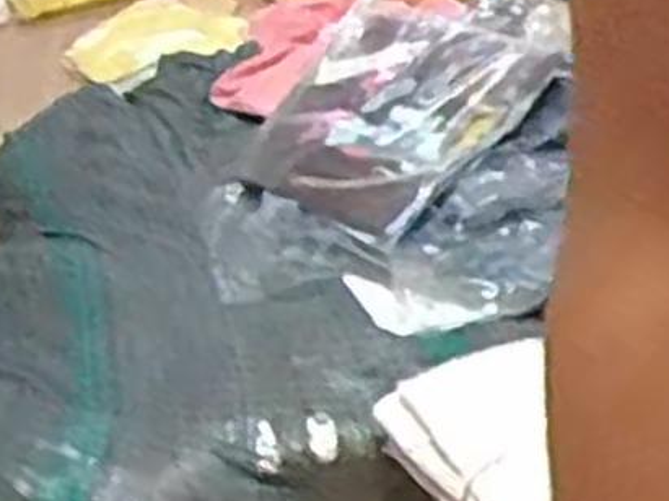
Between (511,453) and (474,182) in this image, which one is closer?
(511,453)

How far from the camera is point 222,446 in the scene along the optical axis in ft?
3.163

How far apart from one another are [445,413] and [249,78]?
1.939ft

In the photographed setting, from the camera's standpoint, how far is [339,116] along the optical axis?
1117 mm

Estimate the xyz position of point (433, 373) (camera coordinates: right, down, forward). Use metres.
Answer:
(0.068, 0.085, 0.920)

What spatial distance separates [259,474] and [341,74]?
1.279 ft

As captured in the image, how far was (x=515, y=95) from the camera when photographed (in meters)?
1.055

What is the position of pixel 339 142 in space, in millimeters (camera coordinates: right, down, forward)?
(4, -90, 1086)

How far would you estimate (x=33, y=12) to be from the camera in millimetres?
1891

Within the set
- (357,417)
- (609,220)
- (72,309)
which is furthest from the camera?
(72,309)

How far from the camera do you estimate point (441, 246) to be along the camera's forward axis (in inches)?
38.93

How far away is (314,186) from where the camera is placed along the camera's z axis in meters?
1.036

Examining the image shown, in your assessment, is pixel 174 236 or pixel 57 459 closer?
pixel 57 459

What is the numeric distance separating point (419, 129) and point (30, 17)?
100.3 cm

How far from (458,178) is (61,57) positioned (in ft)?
2.986

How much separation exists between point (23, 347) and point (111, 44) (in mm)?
816

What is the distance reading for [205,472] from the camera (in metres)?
0.953

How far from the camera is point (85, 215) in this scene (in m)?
1.231

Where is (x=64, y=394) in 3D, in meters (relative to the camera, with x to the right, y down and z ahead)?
(-0.216, 0.116, 1.023)

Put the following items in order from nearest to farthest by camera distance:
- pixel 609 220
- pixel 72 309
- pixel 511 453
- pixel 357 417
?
pixel 609 220
pixel 511 453
pixel 357 417
pixel 72 309

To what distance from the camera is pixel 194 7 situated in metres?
1.876

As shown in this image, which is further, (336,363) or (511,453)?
(336,363)

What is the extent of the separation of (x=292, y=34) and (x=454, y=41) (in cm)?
34.6
